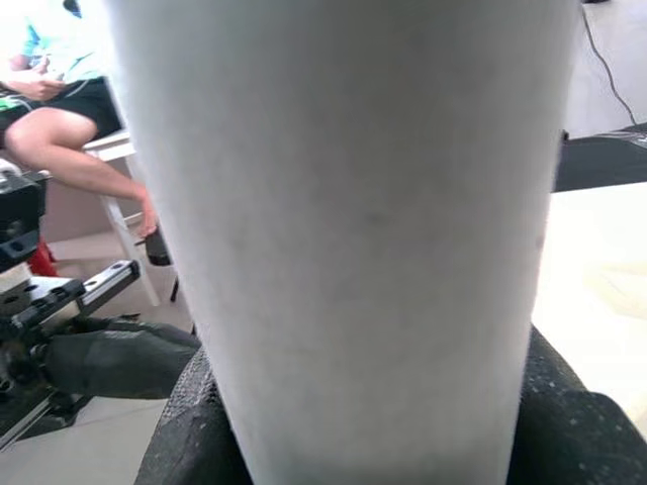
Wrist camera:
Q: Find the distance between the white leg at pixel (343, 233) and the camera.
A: 4.6 cm
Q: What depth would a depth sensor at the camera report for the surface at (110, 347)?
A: 18.6 cm
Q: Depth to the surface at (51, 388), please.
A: 18.2 cm
